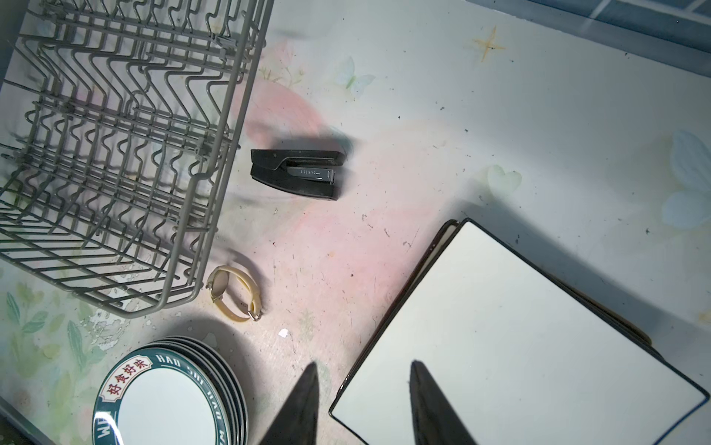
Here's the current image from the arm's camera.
Relative to the fingertips, the closer of the black stapler and the round plate at (159,404) is the black stapler.
